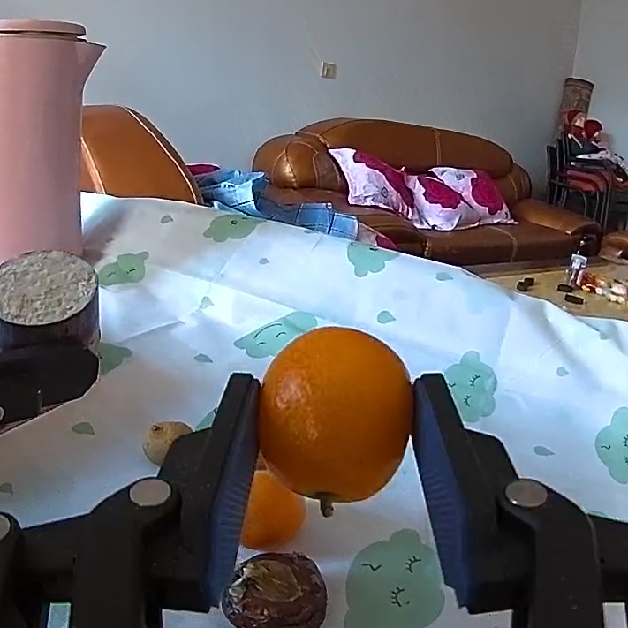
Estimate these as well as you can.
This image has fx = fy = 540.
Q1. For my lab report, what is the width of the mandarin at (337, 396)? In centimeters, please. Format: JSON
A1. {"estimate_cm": 3.5}

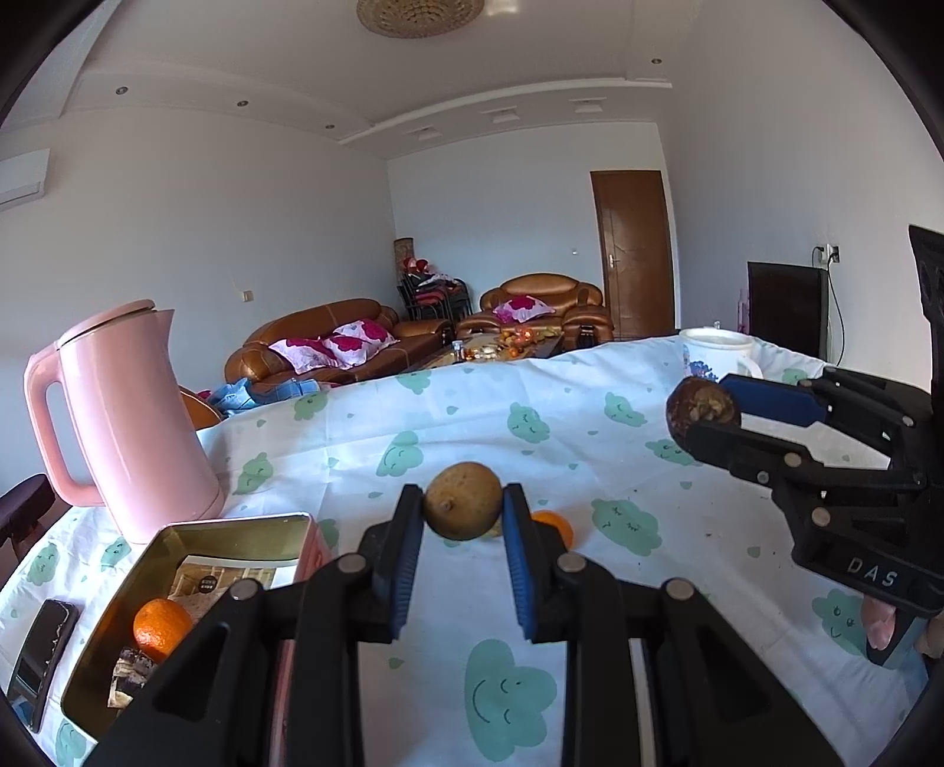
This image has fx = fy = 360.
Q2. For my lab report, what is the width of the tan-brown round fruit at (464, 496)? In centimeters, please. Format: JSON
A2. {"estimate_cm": 2.4}

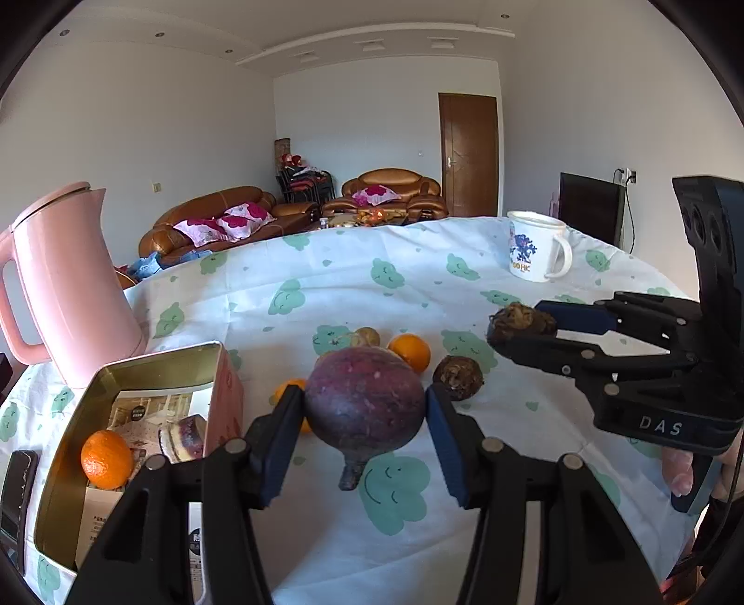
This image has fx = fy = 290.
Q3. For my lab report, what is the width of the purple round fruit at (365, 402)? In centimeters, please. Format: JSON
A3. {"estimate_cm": 4.4}

